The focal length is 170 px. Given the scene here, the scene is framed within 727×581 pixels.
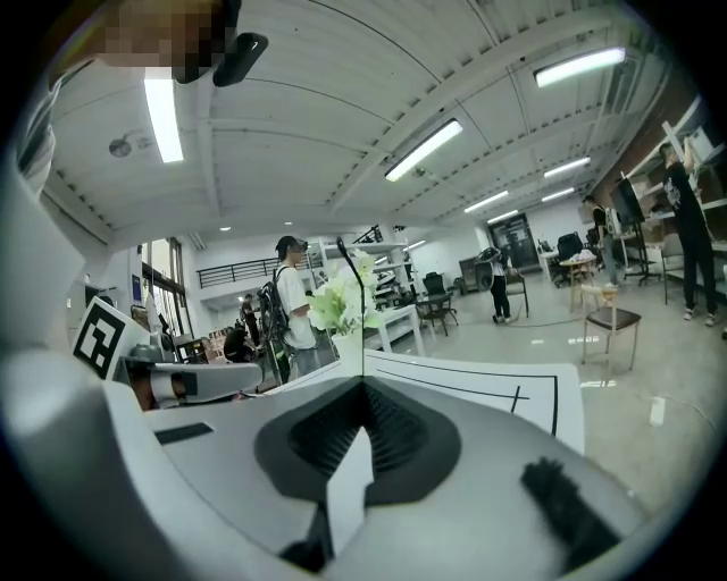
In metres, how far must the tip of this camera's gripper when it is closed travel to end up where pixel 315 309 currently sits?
0.24

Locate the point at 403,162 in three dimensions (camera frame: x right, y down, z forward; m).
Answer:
(0.474, -1.647, 1.850)

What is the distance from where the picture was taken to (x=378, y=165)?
88.56 inches

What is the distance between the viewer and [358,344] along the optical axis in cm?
30.4

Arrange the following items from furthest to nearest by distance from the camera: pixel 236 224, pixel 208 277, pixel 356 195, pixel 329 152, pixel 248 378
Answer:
pixel 208 277, pixel 356 195, pixel 236 224, pixel 329 152, pixel 248 378

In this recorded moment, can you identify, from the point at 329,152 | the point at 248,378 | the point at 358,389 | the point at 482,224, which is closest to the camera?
the point at 358,389

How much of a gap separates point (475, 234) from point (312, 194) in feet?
14.57

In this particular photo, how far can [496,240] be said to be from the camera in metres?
4.50

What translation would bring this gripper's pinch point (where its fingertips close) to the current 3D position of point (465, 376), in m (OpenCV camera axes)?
(0.256, 0.162, 0.264)

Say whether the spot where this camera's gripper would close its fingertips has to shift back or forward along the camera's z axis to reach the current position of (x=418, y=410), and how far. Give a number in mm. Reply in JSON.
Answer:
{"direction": "back", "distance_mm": 39}

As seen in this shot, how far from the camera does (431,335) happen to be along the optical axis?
2978mm

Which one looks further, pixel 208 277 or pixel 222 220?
pixel 208 277

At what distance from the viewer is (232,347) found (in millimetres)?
2456

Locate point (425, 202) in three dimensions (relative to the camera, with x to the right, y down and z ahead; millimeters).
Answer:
(1450, -2202, 3813)

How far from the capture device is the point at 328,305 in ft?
0.89

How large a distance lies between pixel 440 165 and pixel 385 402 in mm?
3569

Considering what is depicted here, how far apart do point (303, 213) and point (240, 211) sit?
1.05 meters

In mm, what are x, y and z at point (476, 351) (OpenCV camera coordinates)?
(1421, 776, 1920)

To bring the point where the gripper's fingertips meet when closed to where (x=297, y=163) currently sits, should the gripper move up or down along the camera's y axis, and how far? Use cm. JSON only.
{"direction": "up", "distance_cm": 172.1}

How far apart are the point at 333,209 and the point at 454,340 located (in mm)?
3077

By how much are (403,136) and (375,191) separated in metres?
1.46

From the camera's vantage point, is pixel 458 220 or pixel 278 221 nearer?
pixel 278 221

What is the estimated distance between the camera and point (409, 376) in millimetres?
464

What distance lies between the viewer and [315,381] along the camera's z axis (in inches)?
22.83

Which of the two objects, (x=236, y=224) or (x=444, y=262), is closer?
(x=236, y=224)

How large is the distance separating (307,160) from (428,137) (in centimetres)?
152.1

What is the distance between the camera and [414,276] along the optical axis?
3.61 metres
